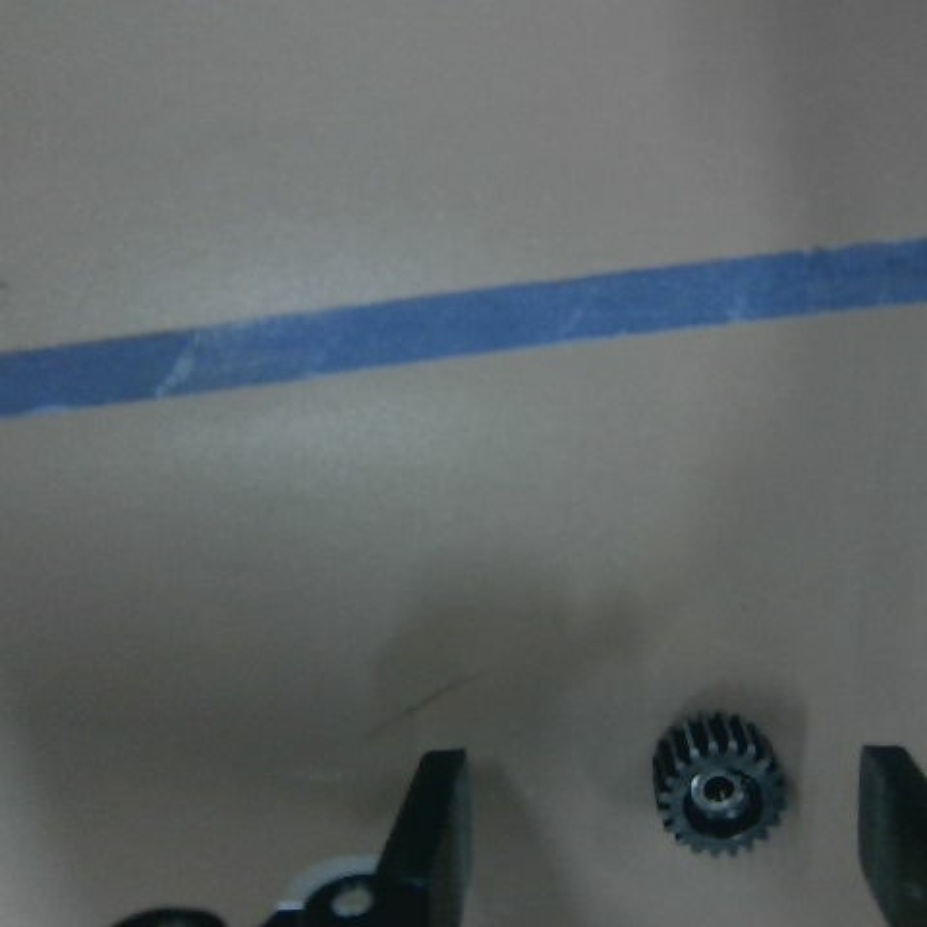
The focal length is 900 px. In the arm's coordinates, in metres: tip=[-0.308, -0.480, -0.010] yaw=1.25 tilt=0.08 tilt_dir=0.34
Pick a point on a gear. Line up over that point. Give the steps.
Gear: at (717, 773)
Spot straight below the gripper: (661, 788)
Offset right in the picture ~ 0.009 m
Offset up in the picture ~ 0.006 m
Picture right, in the arm's axes = (cos(yaw), sin(yaw)) = (cos(1.25), sin(1.25)) = (0.315, 0.949)
Picture up, in the arm's axes = (-sin(yaw), cos(yaw)) = (-0.949, 0.315)
Move = offset right * picture right + offset up * picture up = 0.009 * (0.315, 0.949) + 0.006 * (-0.949, 0.315) = (-0.003, 0.010) m
Goal = tip + move = (-0.308, -0.480) + (-0.003, 0.010) = (-0.311, -0.470) m
Distance to move = sqrt((-0.003)**2 + 0.010**2) = 0.010 m
Lined up before moving (within 0.02 m)? 0.010 < 0.02, so yes
